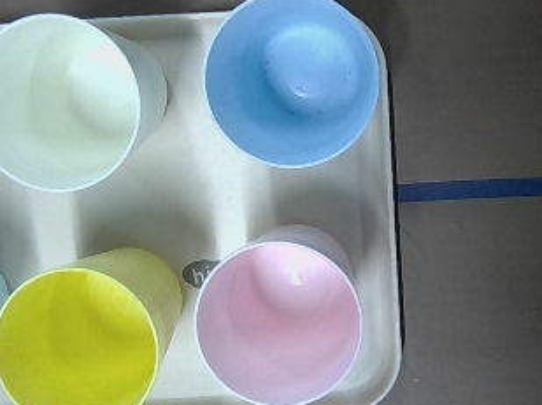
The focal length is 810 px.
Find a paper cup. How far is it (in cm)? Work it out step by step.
Position in the image: (86, 330)
Endpoints: (7, 301), (158, 363)
Span in the image = √((158 − 7)² + (363 − 301)²) = 163 px
Physical span ≈ 8.2 cm
Depth = focal length × physical span / span in the image = 810 × 8.2 / 163 = 40.7 cm
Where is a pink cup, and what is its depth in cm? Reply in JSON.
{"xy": [278, 319], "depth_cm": 44.1}
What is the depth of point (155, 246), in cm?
44.2
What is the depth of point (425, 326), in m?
0.45
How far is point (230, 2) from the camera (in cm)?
42.9
